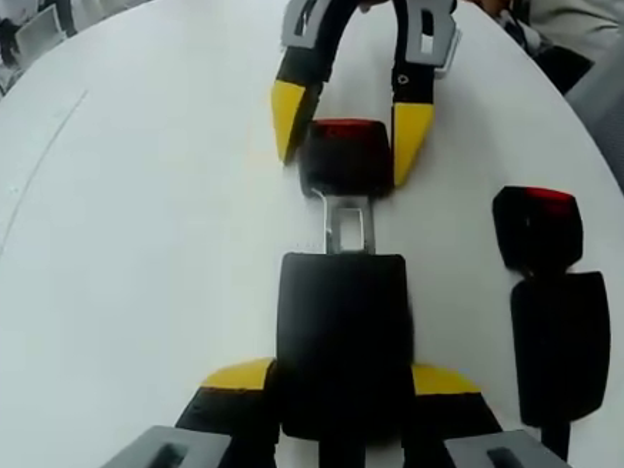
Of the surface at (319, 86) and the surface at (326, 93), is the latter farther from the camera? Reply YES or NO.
YES
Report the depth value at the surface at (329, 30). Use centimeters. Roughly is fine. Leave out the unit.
16
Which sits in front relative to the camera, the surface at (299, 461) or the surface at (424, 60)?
surface at (299, 461)
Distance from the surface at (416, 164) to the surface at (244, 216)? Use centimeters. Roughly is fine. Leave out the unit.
11
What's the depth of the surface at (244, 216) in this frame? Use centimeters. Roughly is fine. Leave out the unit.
17
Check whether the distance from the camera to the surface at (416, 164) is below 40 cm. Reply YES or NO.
YES
